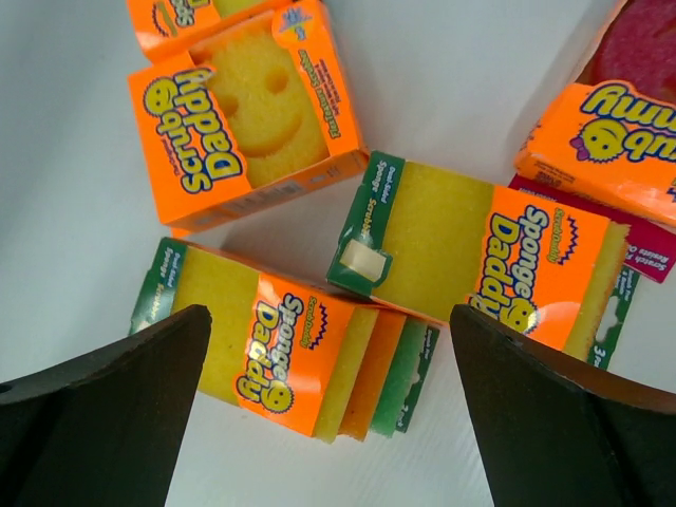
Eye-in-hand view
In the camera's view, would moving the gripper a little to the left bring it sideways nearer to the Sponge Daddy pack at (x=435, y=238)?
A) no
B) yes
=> A
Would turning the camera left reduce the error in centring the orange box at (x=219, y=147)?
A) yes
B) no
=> A
